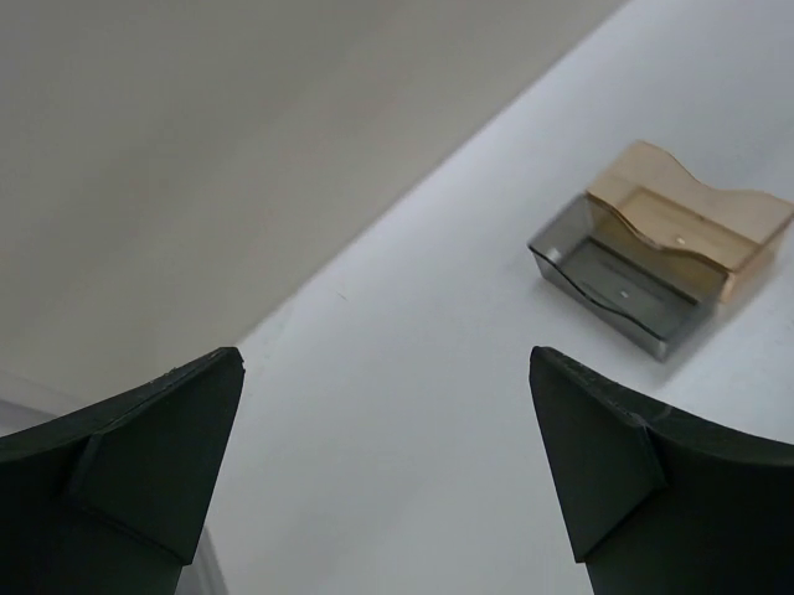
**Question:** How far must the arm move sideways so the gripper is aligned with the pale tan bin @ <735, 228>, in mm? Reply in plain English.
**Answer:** Centering the tool tip on the pale tan bin @ <735, 228> calls for a sideways translation of 315 mm to the right.

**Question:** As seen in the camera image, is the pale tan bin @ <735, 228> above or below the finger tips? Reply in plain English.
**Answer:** The pale tan bin @ <735, 228> appears above the finger tips in the camera image.

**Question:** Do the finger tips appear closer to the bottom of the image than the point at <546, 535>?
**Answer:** No.

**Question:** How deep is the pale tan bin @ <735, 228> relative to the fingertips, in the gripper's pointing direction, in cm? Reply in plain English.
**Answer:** The approach-axis offset between the TCP and the pale tan bin @ <735, 228> is 25.0 cm.

